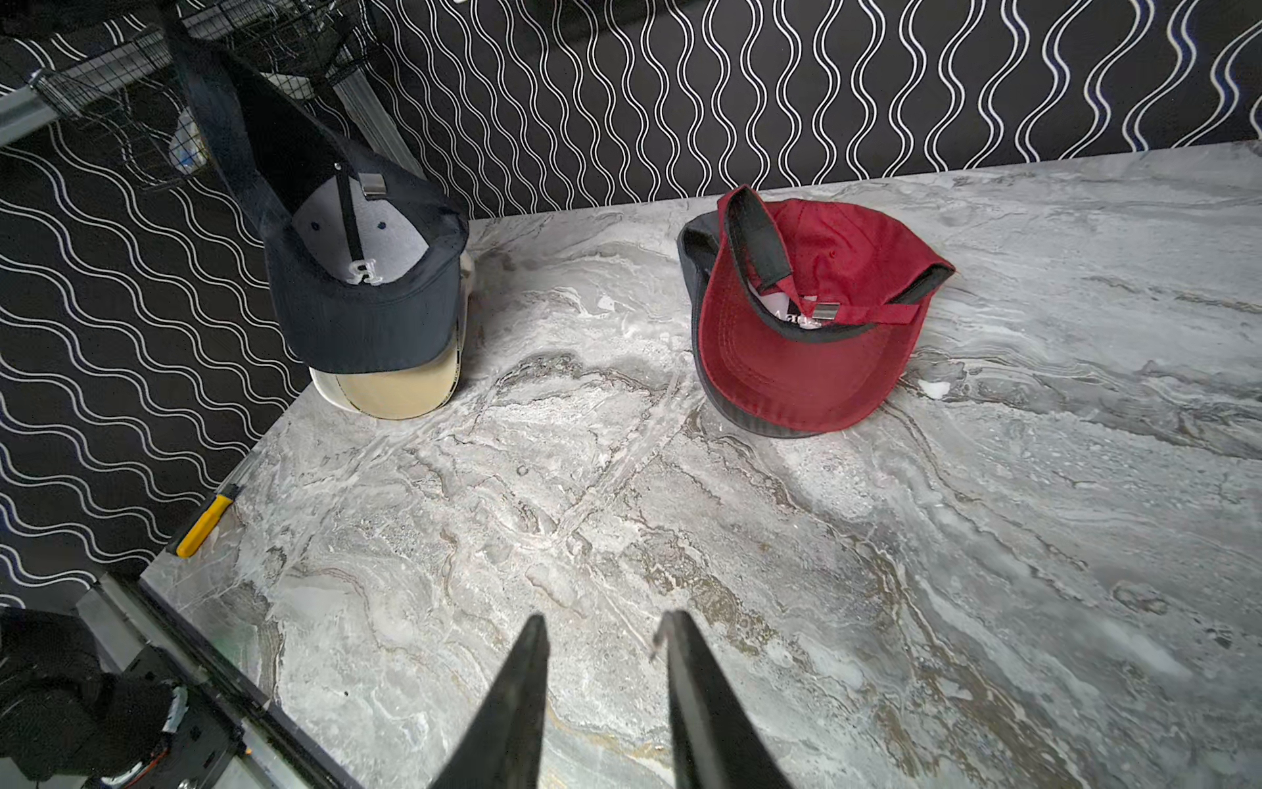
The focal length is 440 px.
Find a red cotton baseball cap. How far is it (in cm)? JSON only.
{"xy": [821, 283], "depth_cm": 42.9}
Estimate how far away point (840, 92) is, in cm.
52.5
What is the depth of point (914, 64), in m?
0.480
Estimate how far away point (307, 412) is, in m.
0.652
